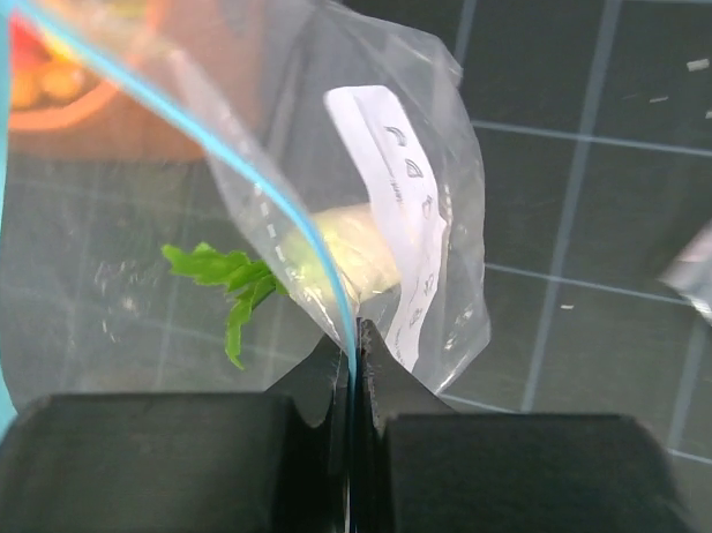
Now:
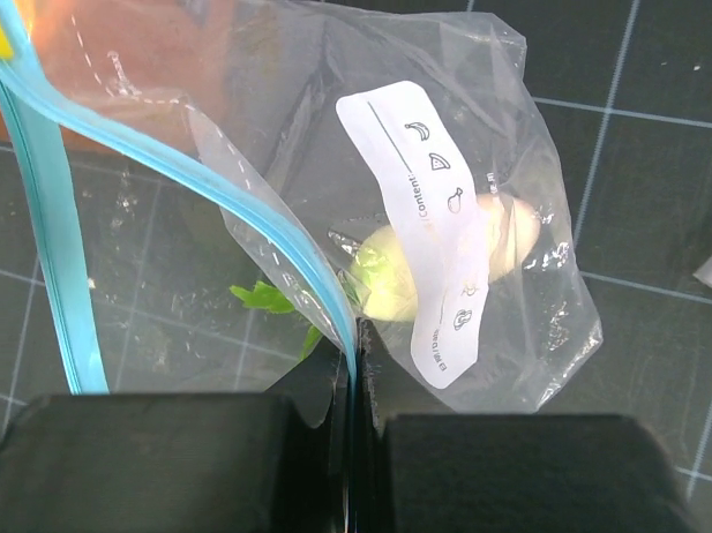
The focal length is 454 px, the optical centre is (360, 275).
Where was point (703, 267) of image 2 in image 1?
[665, 272]
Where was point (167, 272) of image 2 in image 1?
[197, 288]
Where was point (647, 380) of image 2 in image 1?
[626, 372]
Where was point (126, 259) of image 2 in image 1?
[158, 276]
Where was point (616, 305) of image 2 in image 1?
[598, 307]
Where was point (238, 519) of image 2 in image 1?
on the gripper
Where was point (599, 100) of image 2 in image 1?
[578, 129]
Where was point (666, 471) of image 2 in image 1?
on the gripper
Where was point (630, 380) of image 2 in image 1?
[612, 372]
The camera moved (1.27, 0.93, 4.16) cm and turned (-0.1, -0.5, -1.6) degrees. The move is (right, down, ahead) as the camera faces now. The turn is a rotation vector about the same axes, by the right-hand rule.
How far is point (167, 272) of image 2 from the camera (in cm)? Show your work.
In image 1: (197, 288)
Lens distortion: small
With the camera's turn undone = (197, 288) rotated by (0.1, 0.5, 1.6) degrees = (201, 283)
Disparity in x = 201 - 167 = 34 px
Pixels from centre = 201 - 360 = -159 px
Depth = (focal length * move right - pixels from centre * move ahead) / disparity = (454 * 1.27 - (-159) * 4.16) / 34 = (576.58 - (-661.44)) / 34 = 1238.02 / 34 = 36.4 cm
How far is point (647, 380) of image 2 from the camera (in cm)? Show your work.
In image 1: (626, 372)
Lens distortion: small
With the camera's turn undone = (626, 372) rotated by (0.1, 0.5, 1.6) degrees = (628, 379)
Disparity in x = 628 - 647 = -19 px
Pixels from centre = 628 - 360 = 268 px
Depth = (focal length * move right - pixels from centre * move ahead) / disparity = (454 * 1.27 - 268 * 4.16) / (-19) = (576.58 - 1114.88) / (-19) = -538.3 / (-19) = 28.3 cm
